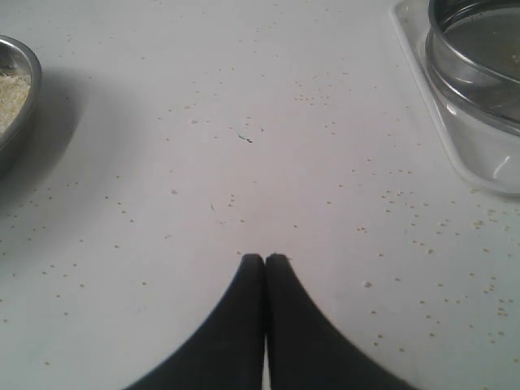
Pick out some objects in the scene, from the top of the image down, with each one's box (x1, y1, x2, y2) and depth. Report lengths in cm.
metal bowl: [426, 0, 520, 136]; 37.0 cm
metal bowl: [0, 35, 41, 175]; 36.4 cm

